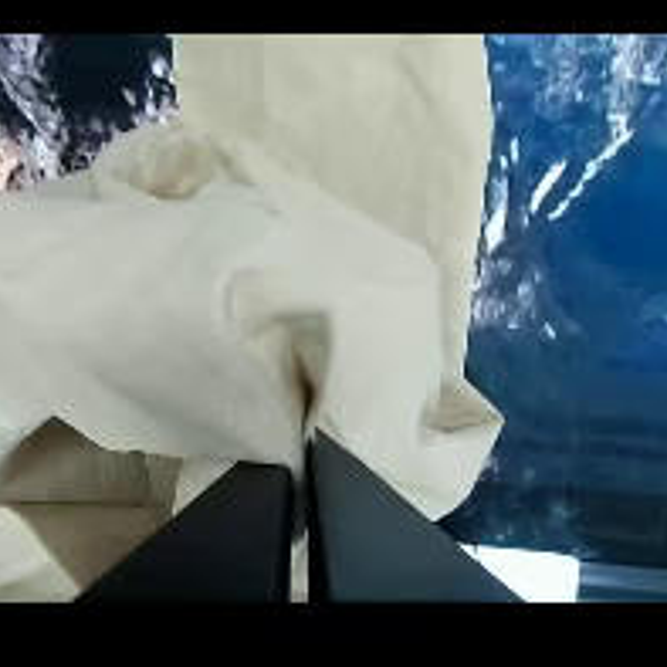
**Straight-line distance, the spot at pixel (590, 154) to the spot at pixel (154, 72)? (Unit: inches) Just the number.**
8.1

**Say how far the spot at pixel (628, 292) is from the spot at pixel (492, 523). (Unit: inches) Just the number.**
5.4

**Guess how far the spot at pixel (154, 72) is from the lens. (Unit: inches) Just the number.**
14.2

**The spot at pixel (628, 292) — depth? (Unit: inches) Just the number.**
15.1

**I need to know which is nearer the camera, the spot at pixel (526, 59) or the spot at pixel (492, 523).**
spot at pixel (526, 59)

